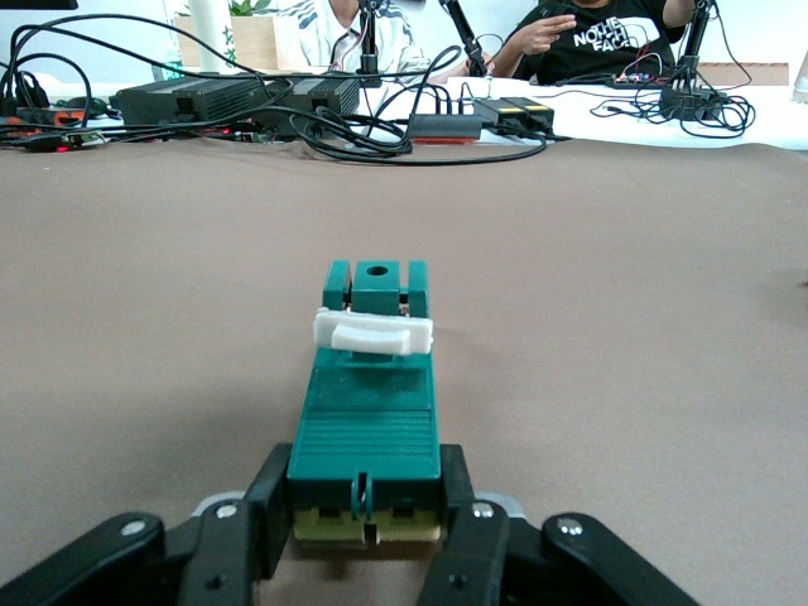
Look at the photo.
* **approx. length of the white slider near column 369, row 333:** 3.8cm
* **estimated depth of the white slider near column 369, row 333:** 15.4cm
